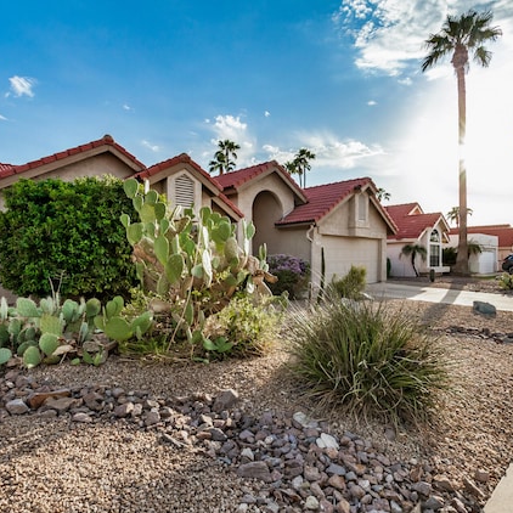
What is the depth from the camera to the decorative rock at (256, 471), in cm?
227.1
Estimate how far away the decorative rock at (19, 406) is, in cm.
281.1
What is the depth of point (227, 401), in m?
3.119
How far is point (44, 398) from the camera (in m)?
2.953
